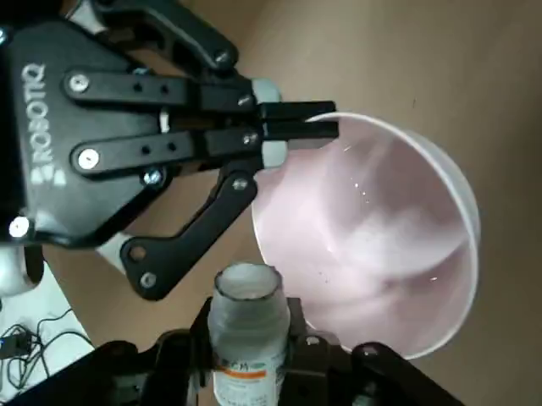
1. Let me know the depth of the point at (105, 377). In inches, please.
about 4 inches
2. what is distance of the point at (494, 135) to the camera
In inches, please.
about 13 inches
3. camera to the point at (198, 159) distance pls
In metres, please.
about 0.12 metres
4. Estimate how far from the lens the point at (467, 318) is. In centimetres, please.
about 33 centimetres
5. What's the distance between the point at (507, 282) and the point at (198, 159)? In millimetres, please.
about 330 millimetres
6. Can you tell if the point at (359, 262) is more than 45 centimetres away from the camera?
no
